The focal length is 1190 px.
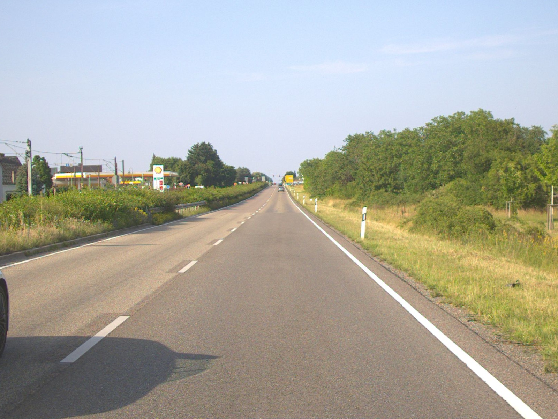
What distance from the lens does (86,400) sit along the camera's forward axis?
8.88 meters

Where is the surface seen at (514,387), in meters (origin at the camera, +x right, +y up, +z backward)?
(1.89, -1.42, -9.59)

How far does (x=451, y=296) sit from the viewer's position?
18163 millimetres

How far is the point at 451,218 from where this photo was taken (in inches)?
1930

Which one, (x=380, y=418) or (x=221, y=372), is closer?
(x=380, y=418)

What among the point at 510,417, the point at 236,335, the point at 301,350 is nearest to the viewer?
the point at 510,417

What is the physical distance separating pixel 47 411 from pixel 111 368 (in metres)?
2.03

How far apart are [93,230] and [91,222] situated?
2295 mm

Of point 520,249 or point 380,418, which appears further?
point 520,249

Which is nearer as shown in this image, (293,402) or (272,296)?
(293,402)

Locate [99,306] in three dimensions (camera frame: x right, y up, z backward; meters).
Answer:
(-2.38, -1.28, -15.91)

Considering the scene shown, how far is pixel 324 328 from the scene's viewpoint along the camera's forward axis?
13611mm

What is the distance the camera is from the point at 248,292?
18.4 meters

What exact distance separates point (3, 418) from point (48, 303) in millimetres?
8353

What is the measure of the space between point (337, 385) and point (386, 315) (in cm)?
547

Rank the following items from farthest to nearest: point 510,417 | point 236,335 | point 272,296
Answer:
1. point 272,296
2. point 236,335
3. point 510,417

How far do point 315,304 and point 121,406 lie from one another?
8.07 m

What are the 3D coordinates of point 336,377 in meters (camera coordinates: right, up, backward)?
(0.48, -1.41, -10.04)

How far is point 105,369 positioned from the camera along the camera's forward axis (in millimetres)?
10466

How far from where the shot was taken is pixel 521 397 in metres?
9.18

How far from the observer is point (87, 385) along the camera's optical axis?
9557 mm

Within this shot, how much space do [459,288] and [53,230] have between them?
52.9 feet

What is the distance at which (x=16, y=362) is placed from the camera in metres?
10.7
